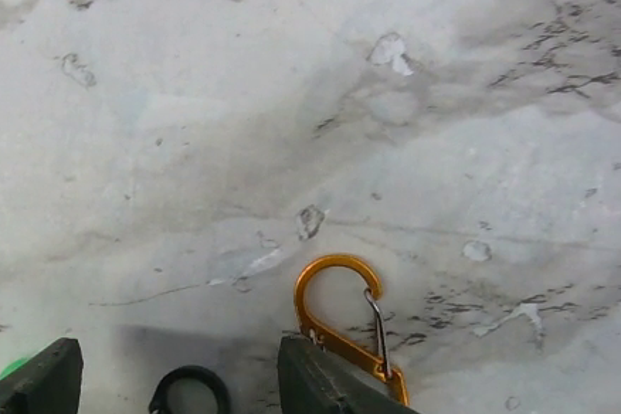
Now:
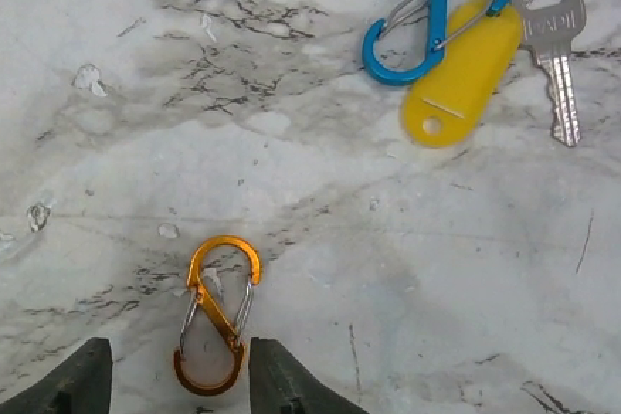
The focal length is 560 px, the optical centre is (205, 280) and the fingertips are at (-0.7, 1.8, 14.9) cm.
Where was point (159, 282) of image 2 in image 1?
[456, 315]
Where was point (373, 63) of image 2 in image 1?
out of view
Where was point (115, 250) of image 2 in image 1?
[401, 270]
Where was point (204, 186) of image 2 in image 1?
[535, 196]
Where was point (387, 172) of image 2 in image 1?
out of view
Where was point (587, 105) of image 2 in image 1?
out of view
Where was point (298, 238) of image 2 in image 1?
out of view
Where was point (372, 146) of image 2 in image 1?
out of view
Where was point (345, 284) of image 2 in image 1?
out of view
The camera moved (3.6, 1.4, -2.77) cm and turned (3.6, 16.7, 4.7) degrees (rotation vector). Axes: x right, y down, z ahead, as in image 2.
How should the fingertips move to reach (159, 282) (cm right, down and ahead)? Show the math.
Match in image 1: (456, 315)
Lens distortion: small
With the camera's turn undone = (456, 315) rotated by (-3.6, -16.7, -4.7) degrees = (282, 334)
Disparity in x = 282 - 159 = 123 px
Pixels from centre = 282 - 205 = 77 px
Depth = (focal length * move right - pixels from centre * move ahead) / disparity = (560 * 3.6 - 77 * (-2.77)) / 123 = (2016 - (-213.29)) / 123 = 2229.29 / 123 = 18.1 cm
Right of the camera = (x - centre x) * depth / focal length = (159 - 205) * 18.1 / 560 = -1.5 cm
Down from the camera = (y - centre y) * depth / focal length = (282 - 280) * 18.1 / 560 = 0.1 cm
From the fingertips = (right, down, depth) - fingertips = (-1.5, 0.1, 18.1) - (-0.7, 1.8, 14.9) = (-0.8, -1.7, 3.2) cm
Between the fingers? no
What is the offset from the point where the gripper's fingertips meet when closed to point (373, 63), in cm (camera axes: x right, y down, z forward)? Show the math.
Match in image 1: out of view, so can't triangulate
Depth ≈ 16.8 cm
Right of the camera = (x - centre x) * depth / focal length = (373 - 205) * 16.8 / 560 = 5.0 cm
Down from the camera = (y - centre y) * depth / focal length = (63 - 280) * 16.8 / 560 = -6.5 cm
From the fingertips = (right, down, depth) - fingertips = (5.0, -6.5, 16.8) - (-0.7, 1.8, 14.9) = (5.7, -8.3, 1.9) cm
Between the fingers? no
